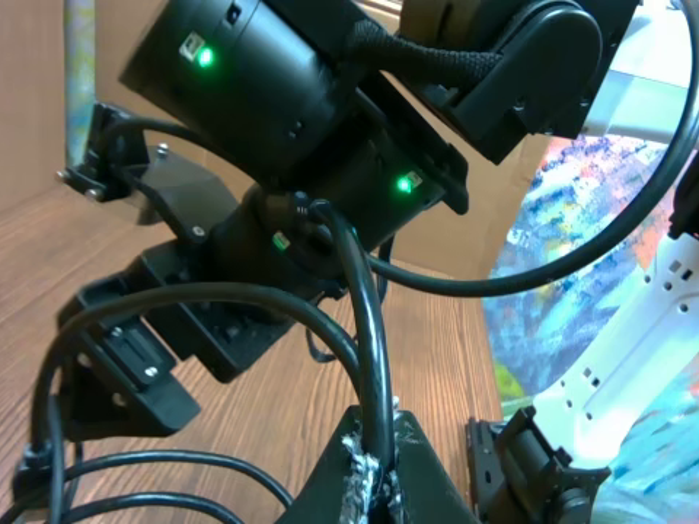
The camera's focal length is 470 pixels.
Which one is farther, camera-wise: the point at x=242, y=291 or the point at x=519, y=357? the point at x=519, y=357
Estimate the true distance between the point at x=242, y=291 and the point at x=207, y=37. 3.1 in
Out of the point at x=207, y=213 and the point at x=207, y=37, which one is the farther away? the point at x=207, y=213
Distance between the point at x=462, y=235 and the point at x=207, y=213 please 29.5 in
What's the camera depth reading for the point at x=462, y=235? 36.4 in
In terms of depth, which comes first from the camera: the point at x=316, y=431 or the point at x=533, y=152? the point at x=316, y=431
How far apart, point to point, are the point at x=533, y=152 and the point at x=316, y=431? 24.0 in
